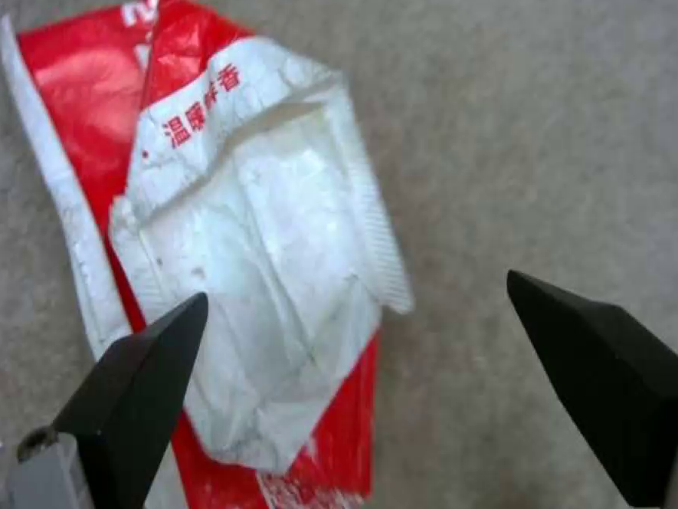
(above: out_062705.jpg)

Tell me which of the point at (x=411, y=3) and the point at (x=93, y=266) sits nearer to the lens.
The point at (x=93, y=266)
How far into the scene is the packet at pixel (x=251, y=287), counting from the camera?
About 11.6 cm
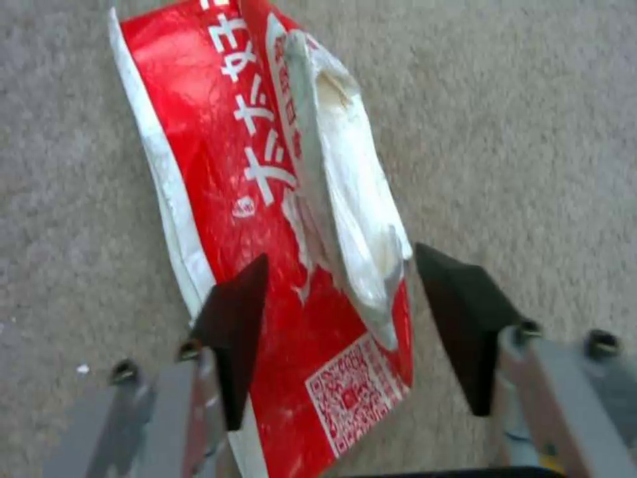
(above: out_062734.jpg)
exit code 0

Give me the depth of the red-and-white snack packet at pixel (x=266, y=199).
About 13.3 cm
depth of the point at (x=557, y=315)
About 16.6 cm
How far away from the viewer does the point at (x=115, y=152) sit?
About 12.8 cm
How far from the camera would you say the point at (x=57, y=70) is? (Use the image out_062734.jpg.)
About 12.9 cm
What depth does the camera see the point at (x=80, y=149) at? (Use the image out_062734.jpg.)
About 12.5 cm
